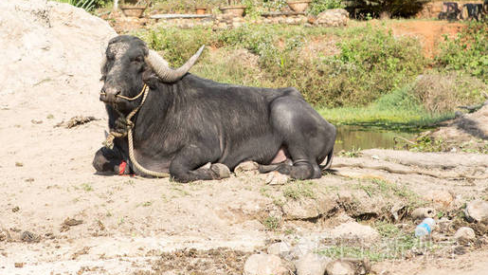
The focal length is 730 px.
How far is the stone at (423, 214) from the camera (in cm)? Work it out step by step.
Opposite edges: (410, 213), (436, 212)
Real span ~ 21.1 cm
Span in pixels = sqrt((436 - 410)**2 + (213 - 212)**2) = 26 px
Distance from the camera = focal length * real span / span in pixels = 730 * 21.1 / 26 = 592.4 cm
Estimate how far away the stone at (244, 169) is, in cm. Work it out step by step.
Opposite edges: (233, 170), (258, 166)
Real span ~ 23.9 cm
Span in pixels = sqrt((258 - 233)**2 + (170 - 166)**2) = 25 px
Distance from the camera = focal length * real span / span in pixels = 730 * 23.9 / 25 = 697.9 cm
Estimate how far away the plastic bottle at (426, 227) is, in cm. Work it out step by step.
Opposite edges: (415, 236), (434, 219)
Real span ~ 19.9 cm
Span in pixels = sqrt((434 - 415)**2 + (236 - 219)**2) = 25 px
Distance from the camera = focal length * real span / span in pixels = 730 * 19.9 / 25 = 581.1 cm
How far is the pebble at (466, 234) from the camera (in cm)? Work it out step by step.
Opposite edges: (453, 236), (476, 236)
Real span ~ 16.4 cm
Span in pixels = 476 - 453 = 23 px
Distance from the camera = focal length * real span / span in pixels = 730 * 16.4 / 23 = 520.5 cm
